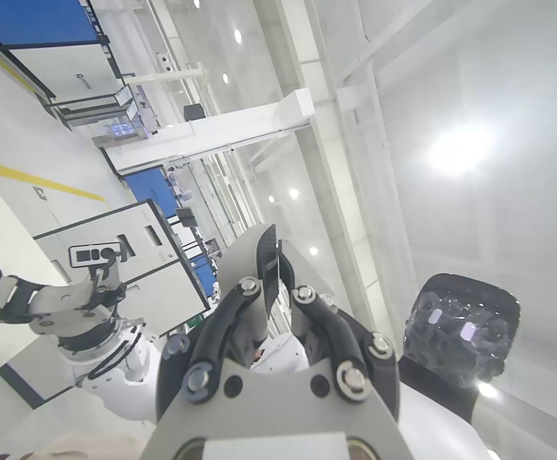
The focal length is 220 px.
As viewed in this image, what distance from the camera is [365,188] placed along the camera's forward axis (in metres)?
3.12

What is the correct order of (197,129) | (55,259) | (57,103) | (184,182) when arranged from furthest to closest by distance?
1. (184,182)
2. (197,129)
3. (57,103)
4. (55,259)

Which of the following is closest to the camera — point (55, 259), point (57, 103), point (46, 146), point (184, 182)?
point (55, 259)

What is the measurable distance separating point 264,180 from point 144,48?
348.6 cm

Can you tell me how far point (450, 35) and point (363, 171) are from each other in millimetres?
1524

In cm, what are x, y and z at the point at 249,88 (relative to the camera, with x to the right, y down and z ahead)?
(-50.9, -247.6, 373.0)

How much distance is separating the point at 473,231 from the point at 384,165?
1262mm

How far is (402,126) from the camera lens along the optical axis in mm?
2436

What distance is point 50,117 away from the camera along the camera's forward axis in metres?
2.17

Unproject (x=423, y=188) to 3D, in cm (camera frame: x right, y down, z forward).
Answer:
(175.1, -49.4, 250.0)

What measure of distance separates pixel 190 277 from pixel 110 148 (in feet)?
11.47

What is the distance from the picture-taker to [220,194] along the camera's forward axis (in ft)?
17.43

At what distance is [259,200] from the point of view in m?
5.19

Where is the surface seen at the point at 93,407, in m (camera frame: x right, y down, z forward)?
(-0.887, 0.844, 0.899)

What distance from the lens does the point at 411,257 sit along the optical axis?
296.7cm

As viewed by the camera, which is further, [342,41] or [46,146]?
[342,41]

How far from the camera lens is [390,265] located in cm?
328.2

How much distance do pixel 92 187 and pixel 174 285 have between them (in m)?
2.18

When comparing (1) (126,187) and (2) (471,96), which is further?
(1) (126,187)

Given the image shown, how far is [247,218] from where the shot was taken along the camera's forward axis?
531.8 cm

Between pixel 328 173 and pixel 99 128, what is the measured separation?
366.1 centimetres

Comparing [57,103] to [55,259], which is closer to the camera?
[55,259]

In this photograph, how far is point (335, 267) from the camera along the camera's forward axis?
3.97 metres
